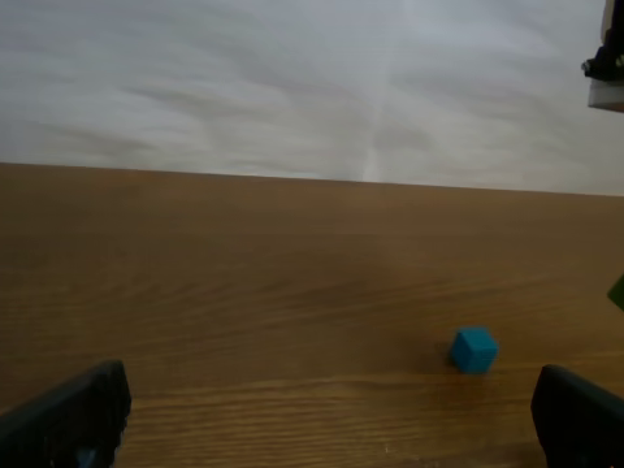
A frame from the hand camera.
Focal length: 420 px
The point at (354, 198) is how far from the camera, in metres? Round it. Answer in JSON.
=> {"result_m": 0.63}
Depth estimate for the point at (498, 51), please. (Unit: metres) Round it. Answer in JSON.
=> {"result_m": 0.61}
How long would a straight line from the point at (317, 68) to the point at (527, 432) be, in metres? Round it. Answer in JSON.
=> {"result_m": 0.49}
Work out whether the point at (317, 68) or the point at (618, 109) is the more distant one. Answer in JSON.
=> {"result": "point at (317, 68)"}
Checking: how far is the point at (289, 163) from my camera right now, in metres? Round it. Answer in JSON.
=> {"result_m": 0.65}
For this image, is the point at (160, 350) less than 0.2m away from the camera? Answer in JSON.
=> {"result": false}
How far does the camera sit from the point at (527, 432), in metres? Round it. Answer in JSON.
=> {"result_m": 0.31}
